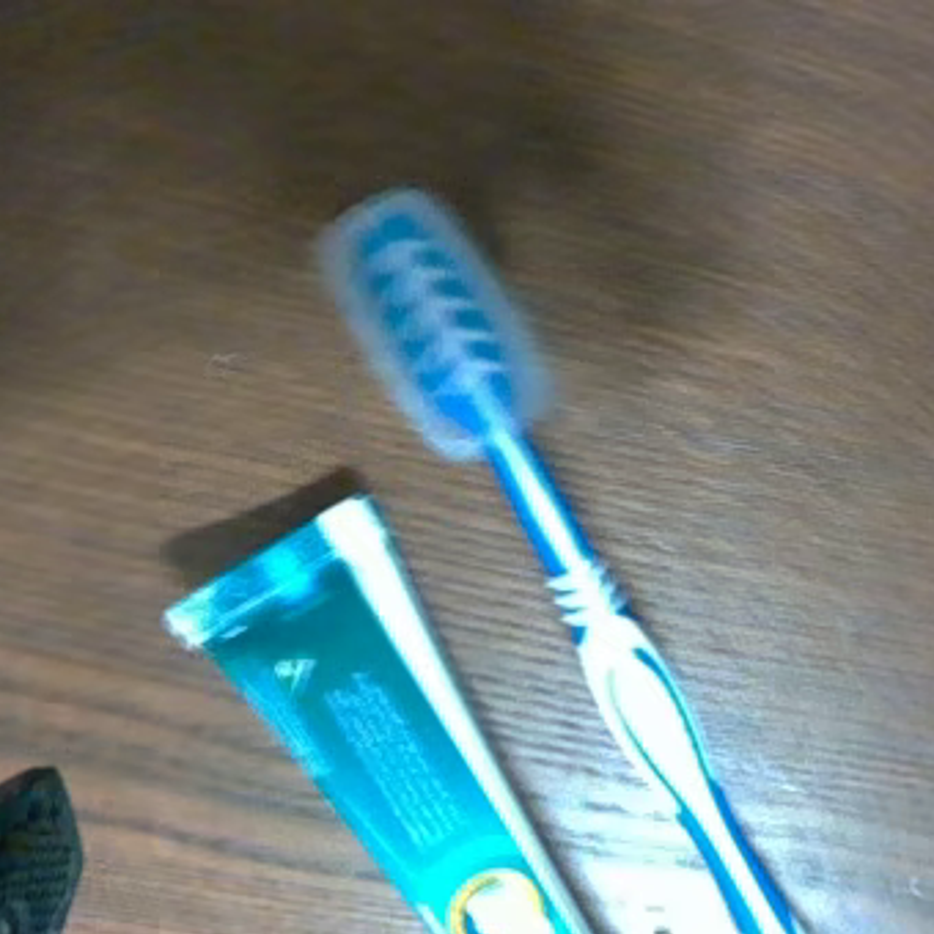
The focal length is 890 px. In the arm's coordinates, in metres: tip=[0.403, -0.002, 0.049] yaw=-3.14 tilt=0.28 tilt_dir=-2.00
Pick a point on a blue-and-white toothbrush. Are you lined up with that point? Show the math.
Blue-and-white toothbrush: at (435, 320)
Where the gripper would land: (464, 639)
Error right in the image ≈ -0.006 m
Error up in the image ≈ 0.052 m
Image right, in the arm's axes = (cos(yaw), sin(yaw)) = (cos(-3.14), sin(-3.14)) = (-1.000, -0.002)
Image up, in the arm's axes = (-sin(yaw), cos(yaw)) = (0.002, -1.000)
Move = error right × image right + error up × image up = -0.006 × (-1.000, -0.002) + 0.052 × (0.002, -1.000) = (0.006, -0.052) m
New position = tip + move = (0.403, -0.002) + (0.006, -0.052) = (0.409, -0.054) m
Length of the move = √(0.006² + (-0.052)²) = 0.052 m
Lined up (within 0.02 m)? 0.052 ≥ 0.02, so no
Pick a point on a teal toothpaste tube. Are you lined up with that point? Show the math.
Teal toothpaste tube: at (306, 622)
Where the gripper would land: (464, 639)
Error right in the image ≈ -0.025 m
Error up in the image ≈ 0.006 m
Image right, in the arm's axes = (cos(yaw), sin(yaw)) = (cos(-3.14), sin(-3.14)) = (-1.000, -0.002)
Image up, in the arm's axes = (-sin(yaw), cos(yaw)) = (0.002, -1.000)
Move = error right × image right + error up × image up = -0.025 × (-1.000, -0.002) + 0.006 × (0.002, -1.000) = (0.025, -0.006) m
New position = tip + move = (0.403, -0.002) + (0.025, -0.006) = (0.428, -0.008) m
Length of the move = √(0.025² + (-0.006)²) = 0.026 m
Lined up (within 0.02 m)? 0.026 ≥ 0.02, so no
